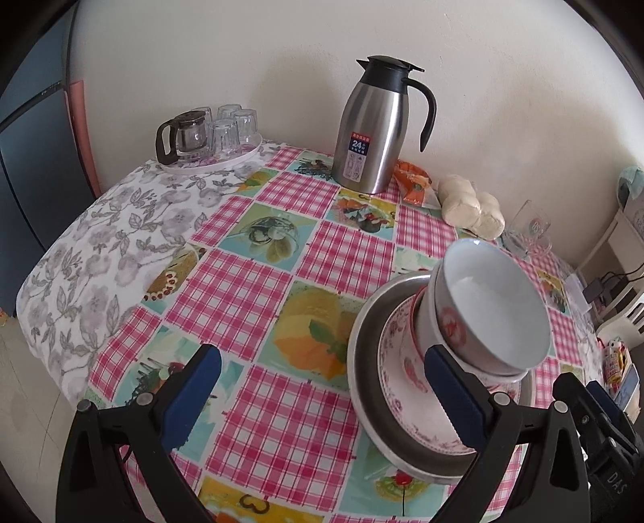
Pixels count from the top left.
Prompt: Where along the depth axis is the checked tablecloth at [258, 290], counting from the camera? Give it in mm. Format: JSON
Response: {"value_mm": 295}

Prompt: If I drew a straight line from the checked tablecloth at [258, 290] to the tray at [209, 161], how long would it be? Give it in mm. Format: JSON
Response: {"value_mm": 354}

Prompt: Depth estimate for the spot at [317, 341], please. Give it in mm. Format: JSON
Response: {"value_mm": 265}

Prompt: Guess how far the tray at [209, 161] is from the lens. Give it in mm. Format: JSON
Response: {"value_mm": 457}

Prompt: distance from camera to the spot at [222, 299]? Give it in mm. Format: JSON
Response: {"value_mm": 279}

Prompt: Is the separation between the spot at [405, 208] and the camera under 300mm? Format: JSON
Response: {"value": false}

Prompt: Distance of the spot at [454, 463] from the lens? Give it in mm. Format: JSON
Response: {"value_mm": 142}

